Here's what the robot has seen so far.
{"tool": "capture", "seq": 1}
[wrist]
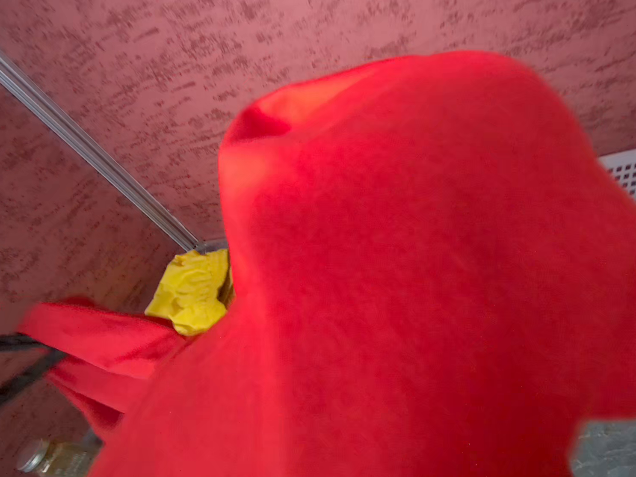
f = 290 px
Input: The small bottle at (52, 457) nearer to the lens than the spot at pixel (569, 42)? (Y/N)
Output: N.
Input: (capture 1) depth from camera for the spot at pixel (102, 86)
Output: 617 millimeters.
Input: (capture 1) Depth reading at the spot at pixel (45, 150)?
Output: 691 millimeters.
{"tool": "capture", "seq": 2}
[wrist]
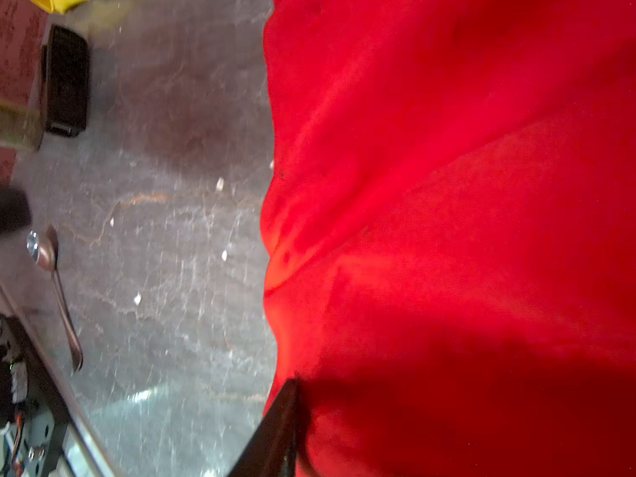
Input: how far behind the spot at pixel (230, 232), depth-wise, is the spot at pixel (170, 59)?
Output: 59 millimeters.
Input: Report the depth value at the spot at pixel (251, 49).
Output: 187 millimeters.
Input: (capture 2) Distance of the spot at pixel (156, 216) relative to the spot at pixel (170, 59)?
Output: 121 millimeters.
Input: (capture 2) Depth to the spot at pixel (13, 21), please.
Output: 465 millimeters.
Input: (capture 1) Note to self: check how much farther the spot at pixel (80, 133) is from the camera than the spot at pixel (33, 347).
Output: 485 millimeters.
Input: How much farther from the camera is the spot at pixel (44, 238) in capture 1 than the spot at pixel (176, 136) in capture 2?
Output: 455 millimeters.
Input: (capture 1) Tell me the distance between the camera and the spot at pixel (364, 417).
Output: 63 millimeters.
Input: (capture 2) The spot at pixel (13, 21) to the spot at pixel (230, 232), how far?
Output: 577 millimeters.
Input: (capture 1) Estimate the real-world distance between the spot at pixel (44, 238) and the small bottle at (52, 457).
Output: 405 millimeters.
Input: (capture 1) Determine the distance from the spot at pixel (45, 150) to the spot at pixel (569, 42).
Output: 1009 millimeters.
